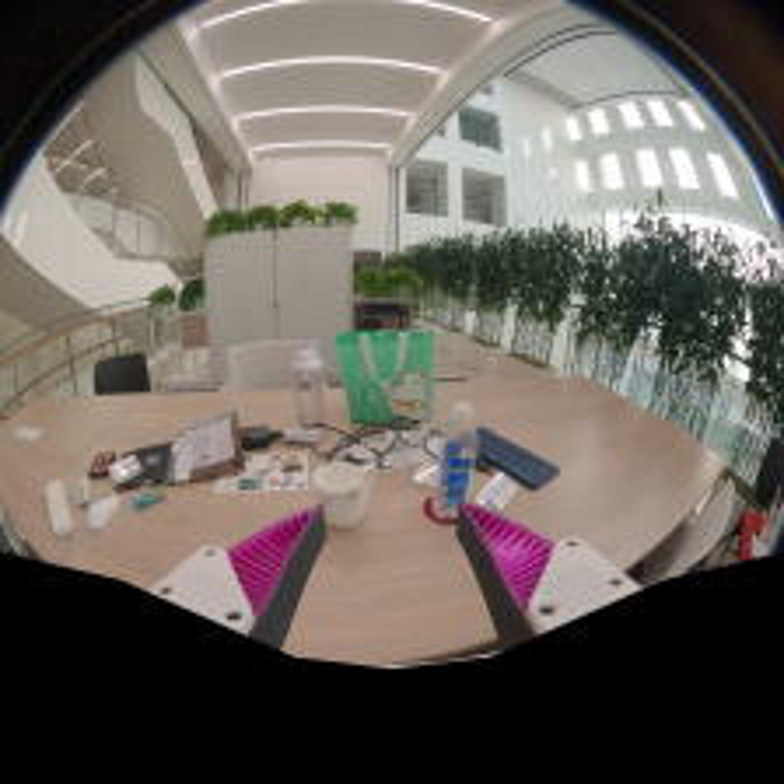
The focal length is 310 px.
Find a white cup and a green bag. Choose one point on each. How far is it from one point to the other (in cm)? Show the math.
White cup: at (348, 495), depth: about 44.9 cm
Green bag: at (386, 369), depth: about 81.9 cm
Difference across the image: about 22.4 cm
Depth difference = 81.9 - 44.9 = 37.0 cm
Straight-line distance = sqrt(difference across the image^2 + depth difference^2) = sqrt(22.4^2 + 37.0^2) = 43.3 cm
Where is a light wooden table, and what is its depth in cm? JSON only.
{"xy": [386, 579], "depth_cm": 38.3}
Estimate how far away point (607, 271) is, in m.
2.072
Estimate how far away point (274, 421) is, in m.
0.870
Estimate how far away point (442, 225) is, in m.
6.748
